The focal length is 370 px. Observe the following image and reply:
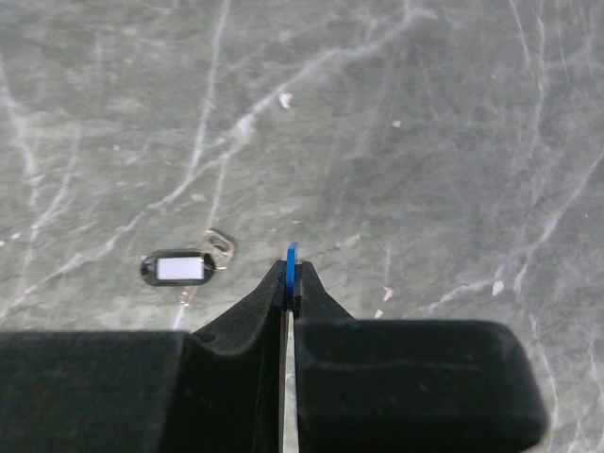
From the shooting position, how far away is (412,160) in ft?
0.83

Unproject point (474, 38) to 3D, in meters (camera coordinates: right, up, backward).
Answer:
(0.113, 0.127, -0.252)

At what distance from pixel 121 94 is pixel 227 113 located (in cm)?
7.0

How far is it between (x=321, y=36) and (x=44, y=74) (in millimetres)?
182

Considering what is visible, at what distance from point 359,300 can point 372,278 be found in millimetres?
17

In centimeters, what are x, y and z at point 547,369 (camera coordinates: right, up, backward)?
(17.0, -10.3, -26.1)

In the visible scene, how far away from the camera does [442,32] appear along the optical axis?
0.25 meters

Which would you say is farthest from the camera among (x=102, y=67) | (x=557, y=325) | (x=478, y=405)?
(x=557, y=325)

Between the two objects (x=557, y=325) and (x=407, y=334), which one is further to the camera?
(x=557, y=325)

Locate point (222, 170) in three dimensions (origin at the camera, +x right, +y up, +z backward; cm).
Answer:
(-5.7, 3.5, -24.6)

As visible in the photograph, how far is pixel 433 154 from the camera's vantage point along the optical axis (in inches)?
9.94

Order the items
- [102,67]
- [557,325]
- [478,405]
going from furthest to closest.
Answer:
1. [557,325]
2. [102,67]
3. [478,405]

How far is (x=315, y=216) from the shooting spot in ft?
0.82

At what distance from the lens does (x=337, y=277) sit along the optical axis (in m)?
0.25

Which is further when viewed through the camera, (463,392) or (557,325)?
(557,325)

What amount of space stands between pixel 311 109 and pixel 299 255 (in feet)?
0.32

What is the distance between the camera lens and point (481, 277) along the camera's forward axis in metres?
0.26

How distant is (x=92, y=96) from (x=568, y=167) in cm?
32.7

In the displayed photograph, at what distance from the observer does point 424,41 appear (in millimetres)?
250

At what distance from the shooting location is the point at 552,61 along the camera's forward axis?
255 millimetres

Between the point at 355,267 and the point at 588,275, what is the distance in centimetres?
16.7

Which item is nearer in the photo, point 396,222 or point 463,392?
point 463,392

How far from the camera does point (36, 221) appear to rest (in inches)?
9.47
